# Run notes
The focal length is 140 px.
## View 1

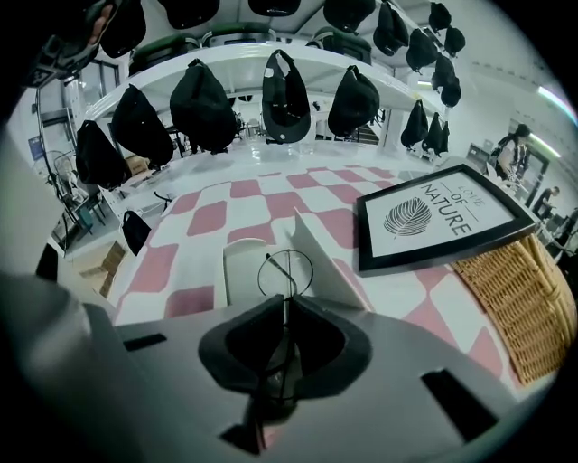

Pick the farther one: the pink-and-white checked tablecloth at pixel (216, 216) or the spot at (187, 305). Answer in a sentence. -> Between the pink-and-white checked tablecloth at pixel (216, 216) and the spot at (187, 305), the object deeper in the scene is the pink-and-white checked tablecloth at pixel (216, 216).
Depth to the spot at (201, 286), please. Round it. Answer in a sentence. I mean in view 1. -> The spot at (201, 286) lies at roughly 13 cm from the camera.
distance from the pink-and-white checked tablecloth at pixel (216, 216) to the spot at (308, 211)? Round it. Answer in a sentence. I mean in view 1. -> From the pink-and-white checked tablecloth at pixel (216, 216) to the spot at (308, 211) it is 16 cm.
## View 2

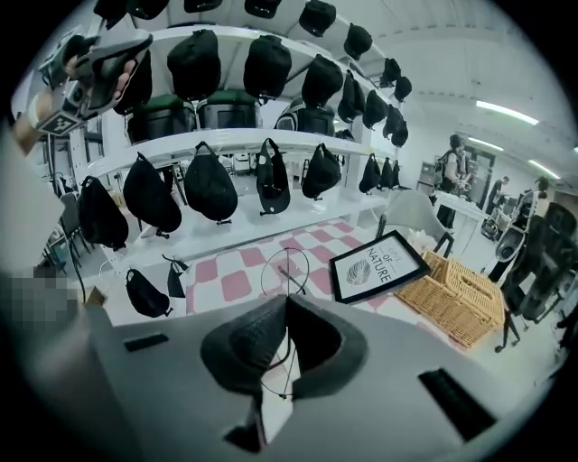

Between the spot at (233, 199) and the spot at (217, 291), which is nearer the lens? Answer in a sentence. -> Of the spot at (217, 291) and the spot at (233, 199), the camera is closer to the spot at (217, 291).
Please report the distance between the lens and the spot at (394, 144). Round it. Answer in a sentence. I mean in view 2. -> Looking through the camera, the spot at (394, 144) is about 86 cm away.
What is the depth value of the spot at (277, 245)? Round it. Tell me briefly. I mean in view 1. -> The spot at (277, 245) sits 17 cm from the camera.
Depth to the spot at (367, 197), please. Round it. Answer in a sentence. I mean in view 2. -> The estimated depth of the spot at (367, 197) from the camera is 112 cm.
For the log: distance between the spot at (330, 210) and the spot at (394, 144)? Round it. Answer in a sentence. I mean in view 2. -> A straight line from the spot at (330, 210) to the spot at (394, 144) would be 88 cm long.
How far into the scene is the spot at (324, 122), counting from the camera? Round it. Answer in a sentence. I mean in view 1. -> The camera's distance to the spot at (324, 122) comes out to 269 cm.
